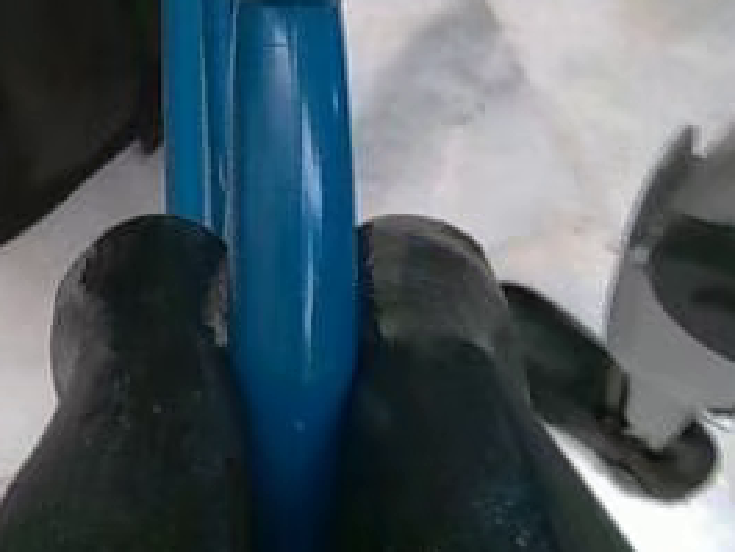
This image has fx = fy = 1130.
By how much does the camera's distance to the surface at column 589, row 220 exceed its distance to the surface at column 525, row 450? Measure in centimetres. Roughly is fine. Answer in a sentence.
The depth of the surface at column 589, row 220 exceeds that of the surface at column 525, row 450 by 83 centimeters.
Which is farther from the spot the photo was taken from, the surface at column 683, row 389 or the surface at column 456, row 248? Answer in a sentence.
Measured from the camera, the farther of the surface at column 683, row 389 and the surface at column 456, row 248 is the surface at column 683, row 389.
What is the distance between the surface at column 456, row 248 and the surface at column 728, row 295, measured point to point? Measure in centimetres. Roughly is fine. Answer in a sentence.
The Euclidean distance from the surface at column 456, row 248 to the surface at column 728, row 295 measures 34 centimeters.
